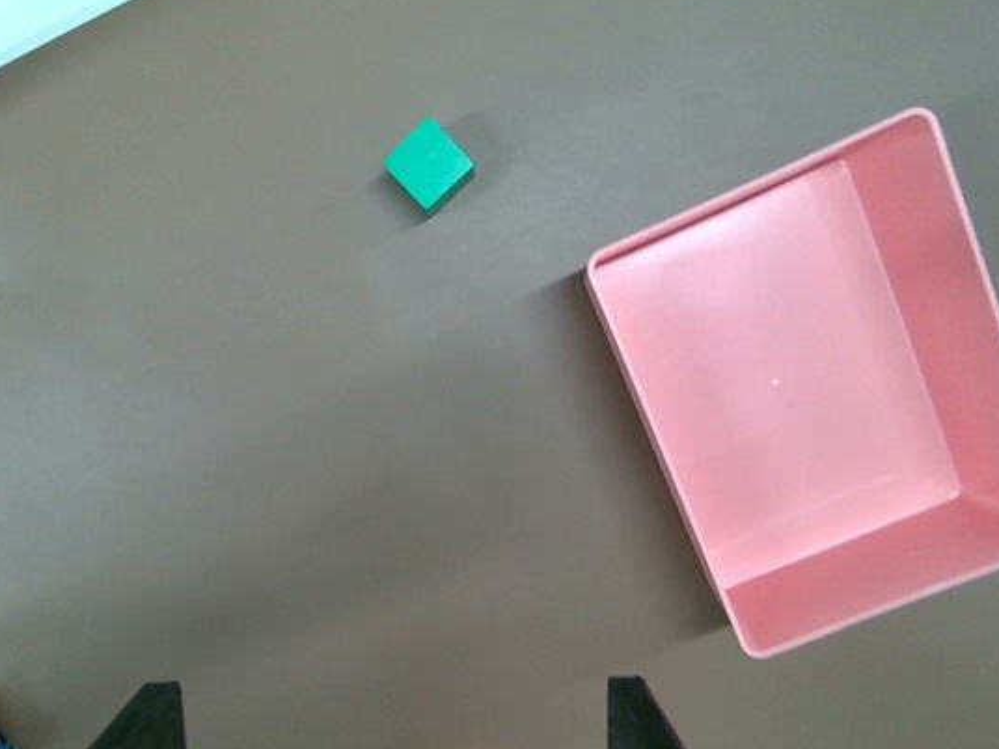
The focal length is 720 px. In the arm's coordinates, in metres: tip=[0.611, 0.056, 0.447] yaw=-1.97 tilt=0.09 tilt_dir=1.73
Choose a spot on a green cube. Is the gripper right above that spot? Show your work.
Green cube: at (425, 163)
Going straight down, the gripper lands at: (469, 408)
Gap right in the image ≈ -0.030 m
Gap up in the image ≈ 0.189 m
Image right, in the arm's axes = (cos(yaw), sin(yaw)) = (cos(-1.97), sin(-1.97)) = (-0.389, -0.921)
Image up, in the arm's axes = (-sin(yaw), cos(yaw)) = (0.921, -0.389)
Move = gap right · image right + gap up · image up = -0.030 · (-0.389, -0.921) + 0.189 · (0.921, -0.389) = (0.186, -0.046) m
Goal = tip + move = (0.611, 0.056) + (0.186, -0.046) = (0.797, 0.010) m
Length of the move = √(0.186² + (-0.046)²) = 0.192 m
Lined up (within 0.02 m)? 0.192 ≥ 0.02, so no
